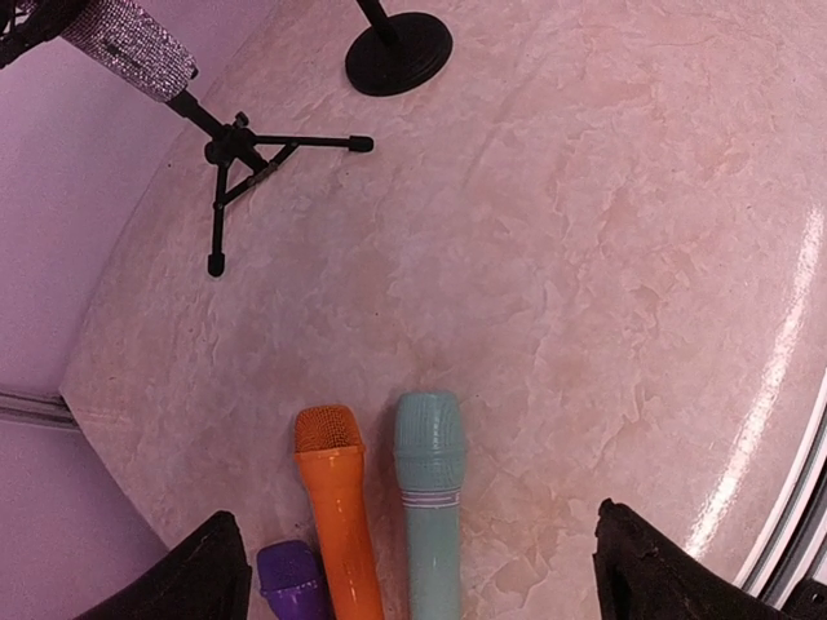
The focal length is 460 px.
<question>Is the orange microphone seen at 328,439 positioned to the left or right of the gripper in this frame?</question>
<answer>left</answer>
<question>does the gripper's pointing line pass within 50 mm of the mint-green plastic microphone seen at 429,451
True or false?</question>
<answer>False</answer>
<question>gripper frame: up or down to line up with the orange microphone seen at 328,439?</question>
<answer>down</answer>
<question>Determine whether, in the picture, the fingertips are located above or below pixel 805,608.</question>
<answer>Above</answer>
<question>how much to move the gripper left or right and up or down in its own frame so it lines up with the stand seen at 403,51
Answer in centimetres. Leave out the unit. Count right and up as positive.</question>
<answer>-1.0, 13.9</answer>
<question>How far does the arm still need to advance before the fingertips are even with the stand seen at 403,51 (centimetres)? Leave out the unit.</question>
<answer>39.2</answer>
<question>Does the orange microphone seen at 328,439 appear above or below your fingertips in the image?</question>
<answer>Above</answer>
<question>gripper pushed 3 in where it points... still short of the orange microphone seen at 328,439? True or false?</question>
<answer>True</answer>
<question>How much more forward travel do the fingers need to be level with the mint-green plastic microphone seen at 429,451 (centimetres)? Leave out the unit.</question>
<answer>13.6</answer>
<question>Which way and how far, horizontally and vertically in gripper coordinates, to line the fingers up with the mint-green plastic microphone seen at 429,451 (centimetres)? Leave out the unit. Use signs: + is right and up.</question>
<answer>0.8, -10.3</answer>
